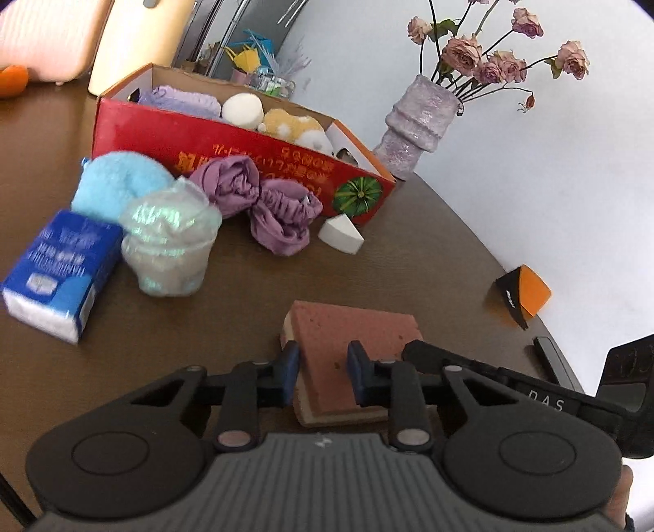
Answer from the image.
**Grasp planning: width of the white wedge sponge (cm)? Roughly is fine. Format: JSON**
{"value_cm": 5}

**i need the depth for the blue fluffy ball
In cm, please. Roughly is fine. Format: JSON**
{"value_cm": 17}

**Depth reading at the dark wooden table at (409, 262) (cm)? Roughly is fine. Format: JSON**
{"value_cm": 37}

**How far does the purple vase lie from the point of view of this shot (cm)? Roughly is fine. Format: JSON**
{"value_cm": 57}

**Which is farther away in this picture, the white wedge sponge or the iridescent bag? Format: JSON**
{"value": "white wedge sponge"}

